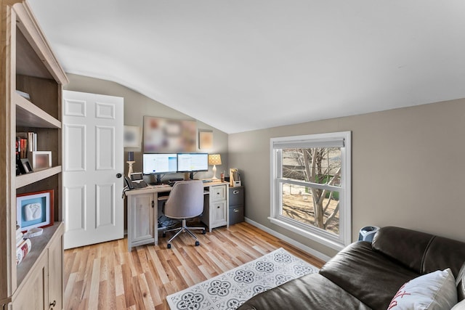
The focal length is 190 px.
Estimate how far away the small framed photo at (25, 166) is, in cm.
101.2
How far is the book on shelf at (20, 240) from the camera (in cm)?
91.8
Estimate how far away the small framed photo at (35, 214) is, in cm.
123.6
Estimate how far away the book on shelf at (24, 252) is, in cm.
92.5
